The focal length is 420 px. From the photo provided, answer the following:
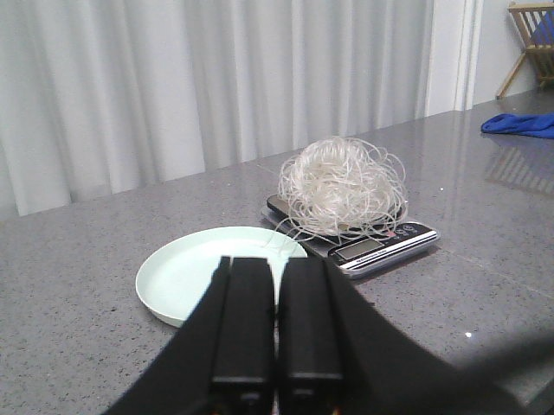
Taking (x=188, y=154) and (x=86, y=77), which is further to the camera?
(x=188, y=154)

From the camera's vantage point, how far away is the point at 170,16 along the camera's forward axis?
0.725 meters

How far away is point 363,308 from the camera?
87 mm

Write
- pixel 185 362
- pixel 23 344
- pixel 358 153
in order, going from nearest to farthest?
pixel 185 362 → pixel 23 344 → pixel 358 153

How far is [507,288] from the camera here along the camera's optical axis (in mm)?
433

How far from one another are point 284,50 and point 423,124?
17.29 inches

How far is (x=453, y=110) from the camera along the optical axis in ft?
4.056

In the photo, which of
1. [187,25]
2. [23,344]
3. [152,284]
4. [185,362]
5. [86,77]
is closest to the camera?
[185,362]

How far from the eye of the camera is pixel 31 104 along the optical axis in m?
0.653

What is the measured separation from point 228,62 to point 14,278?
0.523m

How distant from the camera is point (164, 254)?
1.637 ft

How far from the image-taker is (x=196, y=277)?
47.6cm

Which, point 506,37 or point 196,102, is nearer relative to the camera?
point 196,102

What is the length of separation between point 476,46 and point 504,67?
0.221 m

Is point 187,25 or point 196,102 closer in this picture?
point 187,25

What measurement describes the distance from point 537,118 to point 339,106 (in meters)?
0.439

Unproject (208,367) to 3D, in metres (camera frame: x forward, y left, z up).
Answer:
(0.070, 0.011, -0.029)

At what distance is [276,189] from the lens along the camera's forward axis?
72.8 cm

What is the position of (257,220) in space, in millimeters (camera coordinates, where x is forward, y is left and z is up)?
(616, 29, -46)

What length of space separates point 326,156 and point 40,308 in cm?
35.8

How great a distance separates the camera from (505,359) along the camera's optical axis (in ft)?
1.135

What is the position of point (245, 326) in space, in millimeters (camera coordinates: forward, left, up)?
(84, 6, -27)

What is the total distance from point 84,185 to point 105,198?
54 mm
